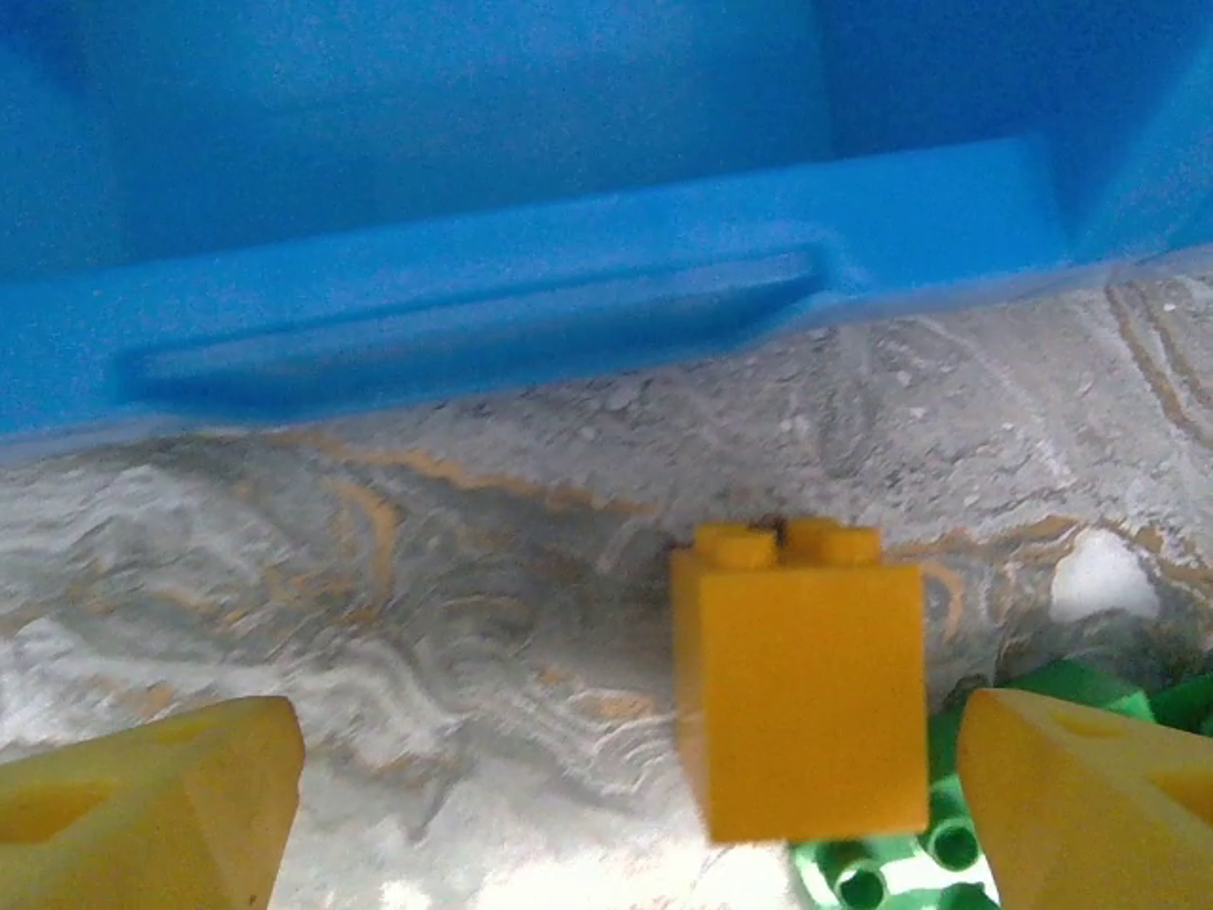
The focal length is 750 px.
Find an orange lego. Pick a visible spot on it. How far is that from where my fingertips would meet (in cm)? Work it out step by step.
Where the fingertips would meet: pixel (626, 736), depth ≈ 9.3 cm
Orange lego: pixel (798, 630), depth ≈ 10.3 cm
Ahead = object depth - fingertip depth = 10.3 - 9.3 = 1.0 cm
Right of the fingertips ≈ 2.4 cm
Down from the fingertips ≈ -1.1 cm
Total distance = sqrt(ahead^2 + right^2 + down^2) = sqrt(1.0^2 + 2.4^2 + (-1.1)^2) = 2.8 cm
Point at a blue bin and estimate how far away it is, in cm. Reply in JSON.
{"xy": [285, 209], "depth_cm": 12.7}
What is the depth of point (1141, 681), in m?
0.139
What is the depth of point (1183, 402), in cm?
14.0
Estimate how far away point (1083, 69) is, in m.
0.072
